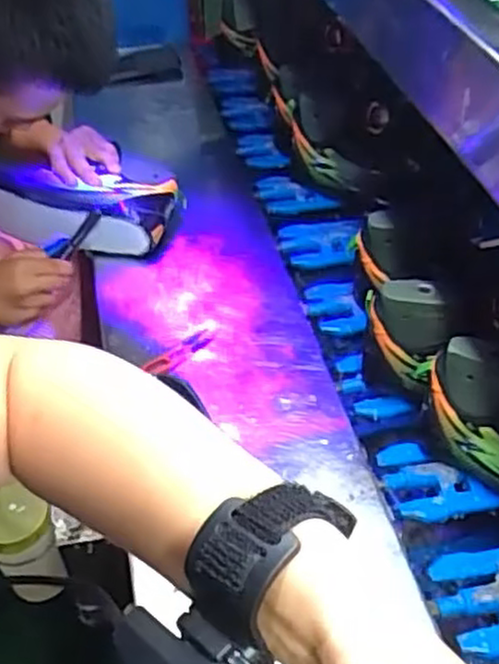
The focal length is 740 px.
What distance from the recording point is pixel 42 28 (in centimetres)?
66.4

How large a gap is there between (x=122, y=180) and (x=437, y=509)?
22.21 inches

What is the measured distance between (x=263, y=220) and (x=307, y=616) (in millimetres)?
904

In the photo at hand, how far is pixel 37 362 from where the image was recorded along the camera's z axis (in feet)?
1.063

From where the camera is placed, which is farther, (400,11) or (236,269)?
(236,269)

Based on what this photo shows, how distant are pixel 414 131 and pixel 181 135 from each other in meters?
0.494

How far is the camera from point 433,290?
748 millimetres

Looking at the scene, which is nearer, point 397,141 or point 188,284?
point 188,284

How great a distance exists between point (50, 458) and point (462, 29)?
38.5 centimetres

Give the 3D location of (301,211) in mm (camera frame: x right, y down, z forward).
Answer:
(80, -184, 1157)

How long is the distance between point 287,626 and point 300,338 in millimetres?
639

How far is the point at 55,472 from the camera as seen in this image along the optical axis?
0.313 m

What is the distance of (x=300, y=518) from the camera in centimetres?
24.5

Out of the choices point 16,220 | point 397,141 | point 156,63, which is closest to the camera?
point 16,220

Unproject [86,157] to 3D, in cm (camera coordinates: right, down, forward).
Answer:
(-21.2, -22.4, 98.6)

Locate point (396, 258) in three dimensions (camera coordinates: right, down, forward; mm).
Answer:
(174, -86, 881)

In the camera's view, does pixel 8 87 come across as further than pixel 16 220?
No

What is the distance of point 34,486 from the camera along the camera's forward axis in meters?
0.331

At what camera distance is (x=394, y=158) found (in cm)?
108.8

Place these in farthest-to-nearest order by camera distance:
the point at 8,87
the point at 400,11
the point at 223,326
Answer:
the point at 223,326, the point at 8,87, the point at 400,11

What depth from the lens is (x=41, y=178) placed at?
0.943 m

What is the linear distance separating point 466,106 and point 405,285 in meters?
0.262

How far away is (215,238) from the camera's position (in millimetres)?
1028
